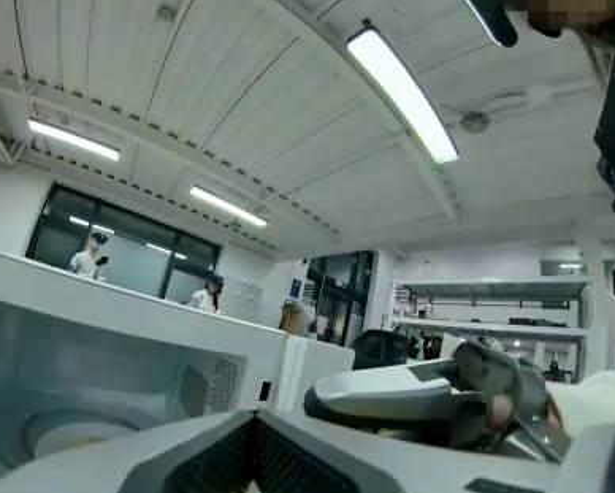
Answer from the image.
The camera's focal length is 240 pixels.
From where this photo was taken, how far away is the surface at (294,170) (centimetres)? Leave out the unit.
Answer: 318.3
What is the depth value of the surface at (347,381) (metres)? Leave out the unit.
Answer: 0.114
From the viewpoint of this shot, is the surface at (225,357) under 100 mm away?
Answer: No
